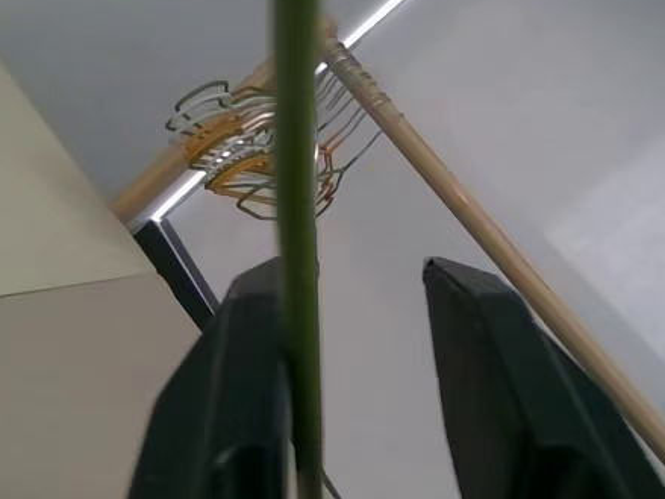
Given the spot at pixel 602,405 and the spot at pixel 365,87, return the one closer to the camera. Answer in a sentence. In the depth comparison of the spot at pixel 602,405 and the spot at pixel 365,87, the closer one is the spot at pixel 602,405.
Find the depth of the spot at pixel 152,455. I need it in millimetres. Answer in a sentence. Seen from the camera, the spot at pixel 152,455 lies at a depth of 70 mm.
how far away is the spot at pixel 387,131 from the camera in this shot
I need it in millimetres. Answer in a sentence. The spot at pixel 387,131 is at a depth of 700 mm.
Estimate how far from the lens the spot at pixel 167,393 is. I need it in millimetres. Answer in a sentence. The depth at the spot at pixel 167,393 is 70 mm.
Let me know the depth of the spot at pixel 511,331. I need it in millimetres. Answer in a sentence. The camera is separated from the spot at pixel 511,331 by 75 mm.
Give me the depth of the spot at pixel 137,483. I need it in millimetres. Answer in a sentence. The depth at the spot at pixel 137,483 is 69 mm.
